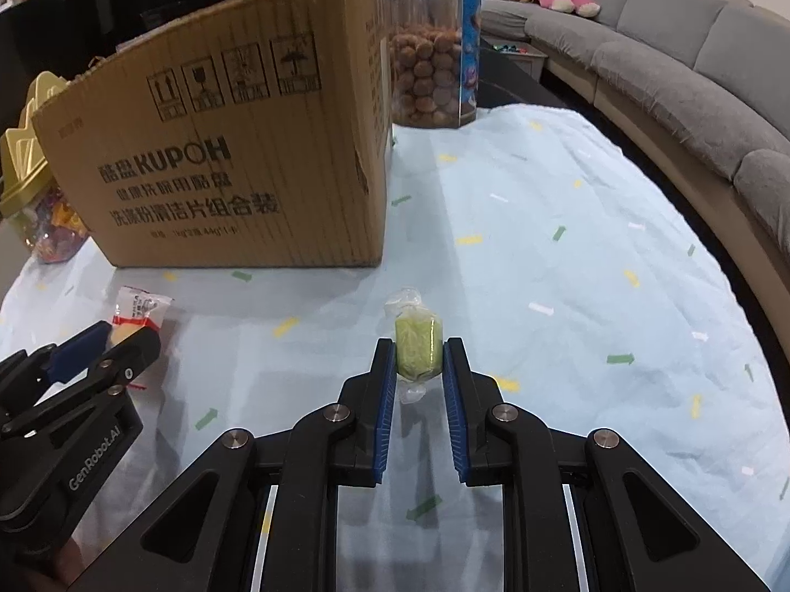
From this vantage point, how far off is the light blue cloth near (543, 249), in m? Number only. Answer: 0.203
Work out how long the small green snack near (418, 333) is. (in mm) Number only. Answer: 27
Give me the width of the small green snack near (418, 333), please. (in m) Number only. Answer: 0.016
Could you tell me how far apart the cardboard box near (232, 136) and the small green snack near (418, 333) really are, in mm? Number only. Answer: 114
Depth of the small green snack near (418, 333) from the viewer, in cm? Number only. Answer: 11.4
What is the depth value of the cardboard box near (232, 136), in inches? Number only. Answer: 4.9
